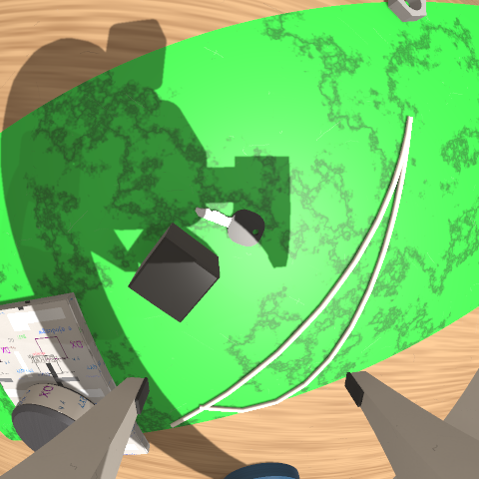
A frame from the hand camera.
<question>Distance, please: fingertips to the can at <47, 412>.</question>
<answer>16.5 centimeters.</answer>
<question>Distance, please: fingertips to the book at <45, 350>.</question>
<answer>16.9 centimeters.</answer>
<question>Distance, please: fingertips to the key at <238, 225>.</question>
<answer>9.7 centimeters.</answer>
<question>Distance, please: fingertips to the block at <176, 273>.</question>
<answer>6.8 centimeters.</answer>
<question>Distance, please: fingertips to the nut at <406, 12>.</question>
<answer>24.6 centimeters.</answer>
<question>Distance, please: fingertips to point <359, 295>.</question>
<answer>12.8 centimeters.</answer>
